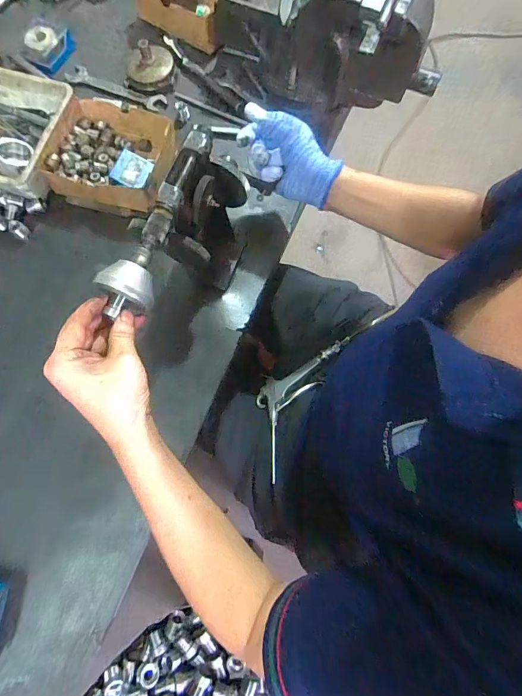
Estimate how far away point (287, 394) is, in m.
0.597
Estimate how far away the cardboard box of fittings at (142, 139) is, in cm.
55.2
